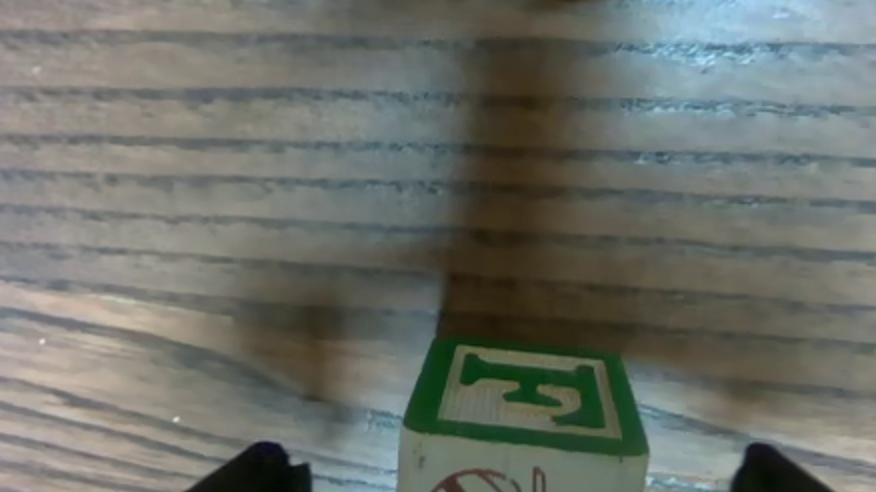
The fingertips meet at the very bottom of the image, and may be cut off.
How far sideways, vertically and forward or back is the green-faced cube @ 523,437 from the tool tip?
0.4 centimetres to the right, 1.8 centimetres up and 1.1 centimetres back in the gripper frame.
